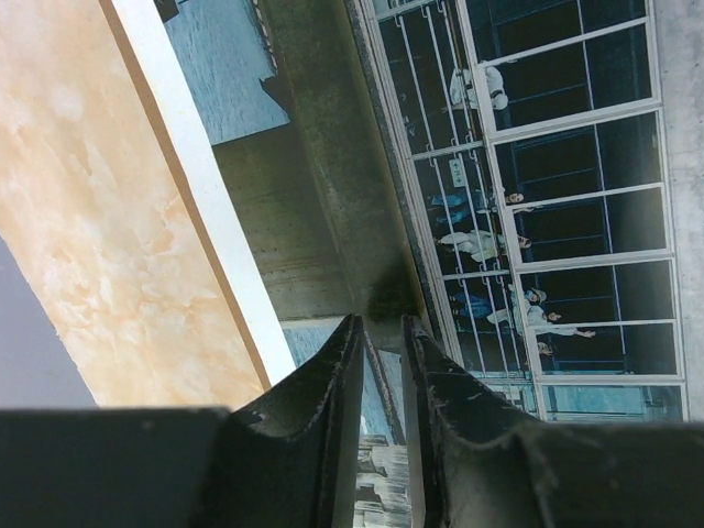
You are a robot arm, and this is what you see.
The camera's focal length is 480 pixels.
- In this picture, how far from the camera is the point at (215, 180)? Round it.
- 16 centimetres
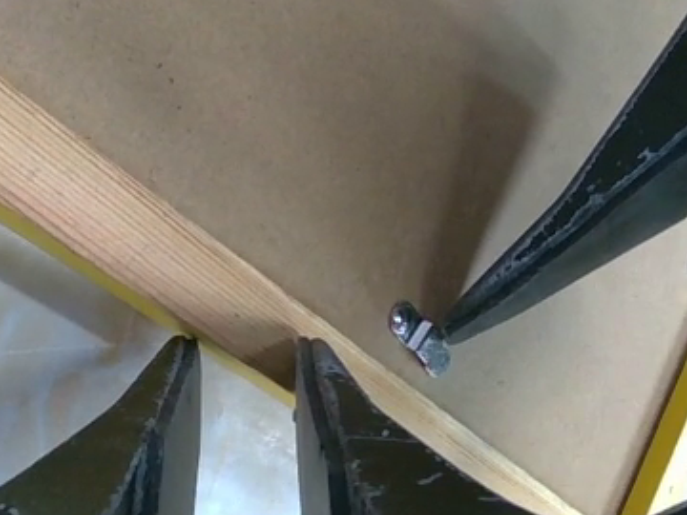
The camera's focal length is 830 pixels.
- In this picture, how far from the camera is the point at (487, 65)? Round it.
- 19 centimetres
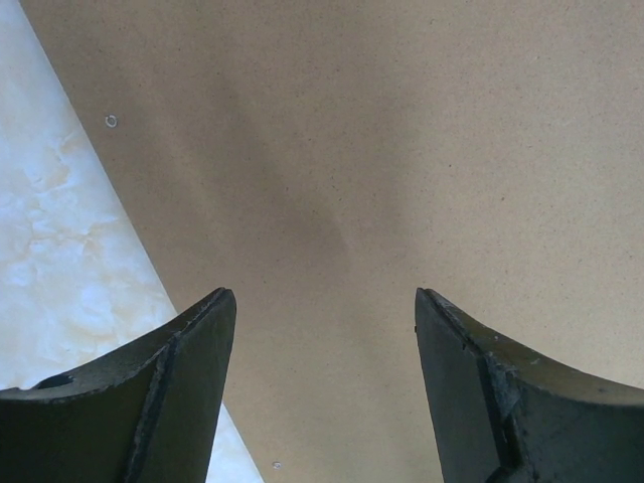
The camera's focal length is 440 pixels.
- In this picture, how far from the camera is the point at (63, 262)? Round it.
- 20 centimetres
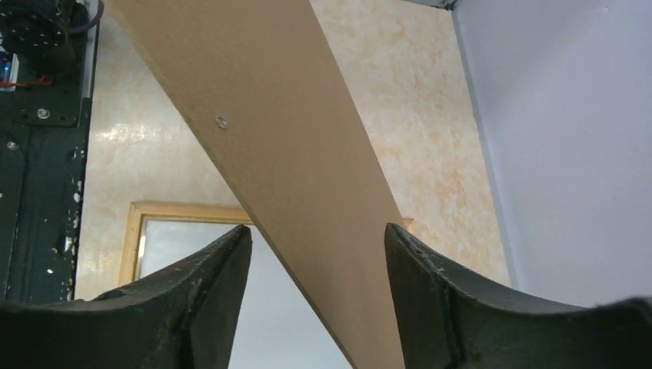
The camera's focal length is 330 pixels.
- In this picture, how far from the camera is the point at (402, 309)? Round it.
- 12 centimetres
